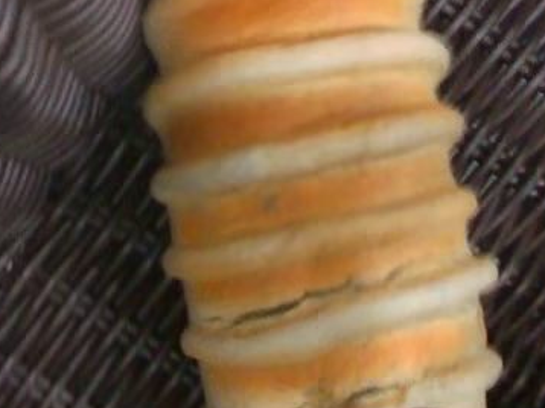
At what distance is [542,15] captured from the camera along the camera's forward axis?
11.93 inches

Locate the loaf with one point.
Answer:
[321,270]

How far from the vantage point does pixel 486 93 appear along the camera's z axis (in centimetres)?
29.9

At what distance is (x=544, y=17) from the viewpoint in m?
0.30

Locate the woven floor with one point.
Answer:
[40,395]

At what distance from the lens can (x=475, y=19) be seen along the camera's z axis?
0.30 m

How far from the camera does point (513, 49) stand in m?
0.30

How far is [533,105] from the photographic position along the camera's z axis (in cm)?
30.2

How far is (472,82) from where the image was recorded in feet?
0.98
